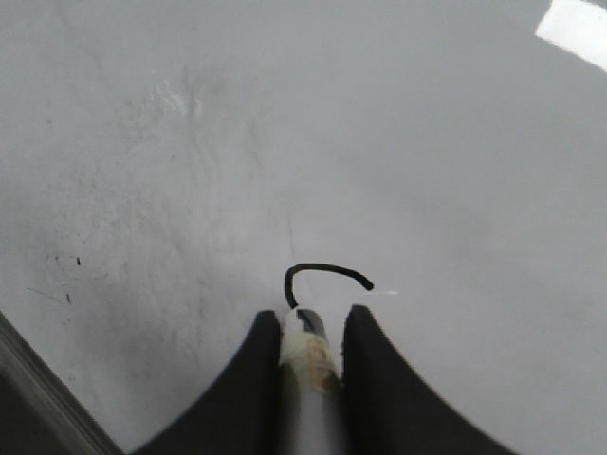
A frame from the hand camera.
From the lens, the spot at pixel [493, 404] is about 0.18 m away.
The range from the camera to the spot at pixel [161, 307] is 0.22 m.
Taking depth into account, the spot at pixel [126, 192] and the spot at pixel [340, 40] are 0.12 m apart.
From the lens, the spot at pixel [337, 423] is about 0.07 m away.
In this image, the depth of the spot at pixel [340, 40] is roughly 0.20 m.
